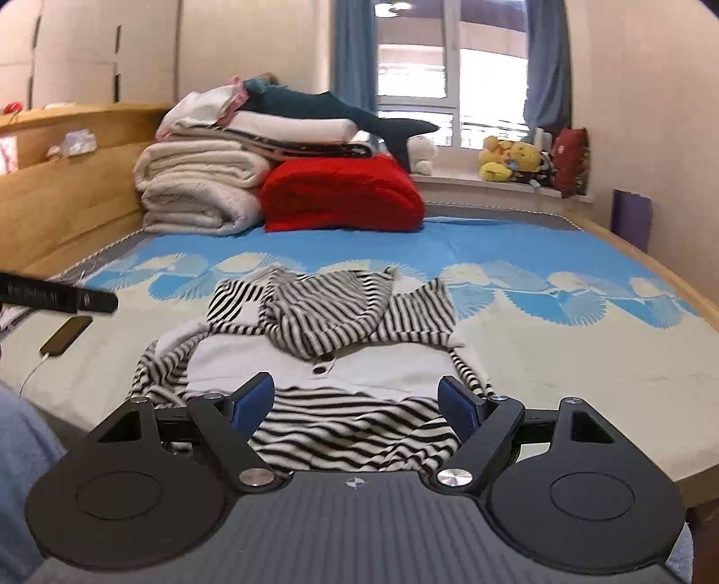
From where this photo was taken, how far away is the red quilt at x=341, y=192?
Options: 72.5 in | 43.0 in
43.0 in
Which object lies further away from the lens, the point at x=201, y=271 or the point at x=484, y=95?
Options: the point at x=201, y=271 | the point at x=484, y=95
the point at x=484, y=95
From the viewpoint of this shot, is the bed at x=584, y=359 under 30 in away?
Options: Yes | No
Yes
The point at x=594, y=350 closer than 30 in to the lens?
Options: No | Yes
Yes
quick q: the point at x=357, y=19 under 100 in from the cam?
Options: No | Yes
Yes
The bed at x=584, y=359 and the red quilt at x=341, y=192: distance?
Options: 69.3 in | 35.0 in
35.0 in
